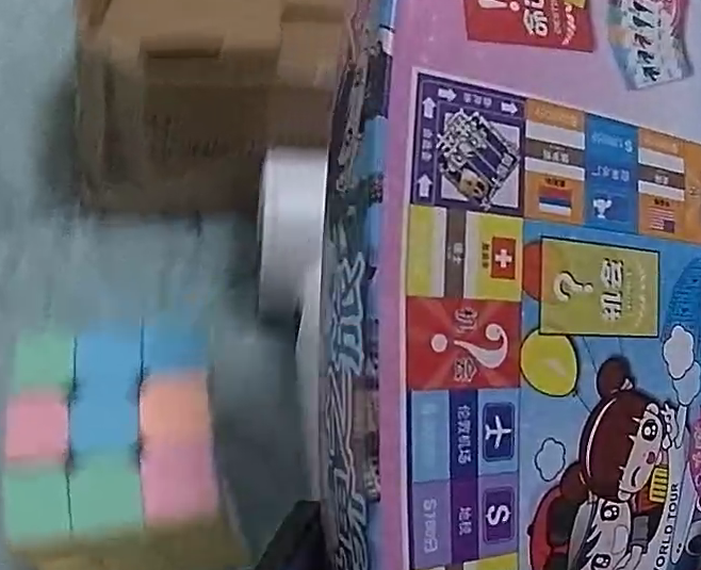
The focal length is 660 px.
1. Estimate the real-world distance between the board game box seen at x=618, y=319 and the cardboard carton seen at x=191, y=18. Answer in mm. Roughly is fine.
245
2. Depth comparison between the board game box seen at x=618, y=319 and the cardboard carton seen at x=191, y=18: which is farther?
cardboard carton
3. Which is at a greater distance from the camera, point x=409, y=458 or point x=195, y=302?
point x=195, y=302
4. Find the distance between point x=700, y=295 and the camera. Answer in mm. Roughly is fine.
114
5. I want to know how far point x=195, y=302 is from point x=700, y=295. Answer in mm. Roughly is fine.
206
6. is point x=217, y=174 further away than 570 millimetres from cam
Nope
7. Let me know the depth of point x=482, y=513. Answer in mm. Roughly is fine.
98
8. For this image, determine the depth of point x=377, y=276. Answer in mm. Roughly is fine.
97
